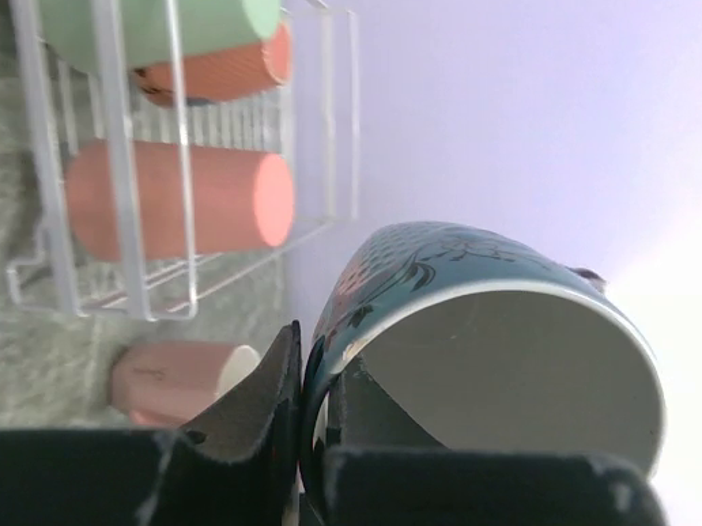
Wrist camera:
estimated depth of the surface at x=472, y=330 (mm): 189
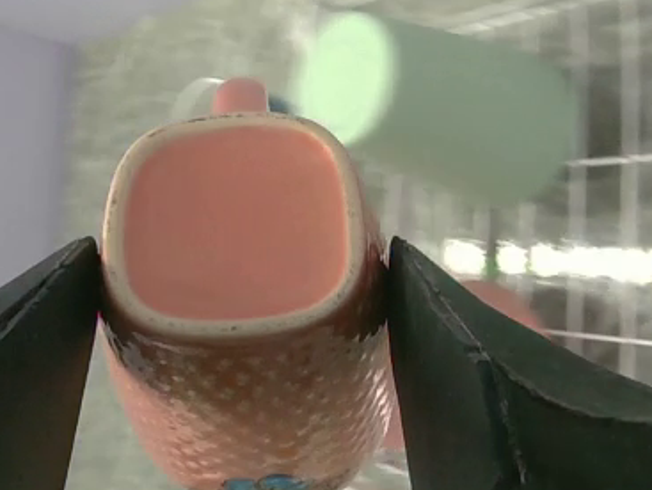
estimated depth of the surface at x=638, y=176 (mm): 380
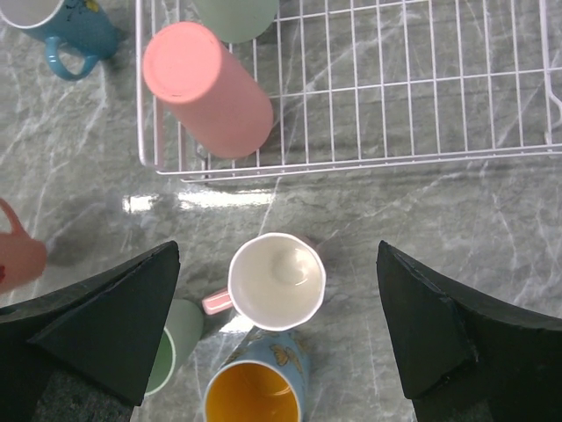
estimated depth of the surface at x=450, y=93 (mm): 386
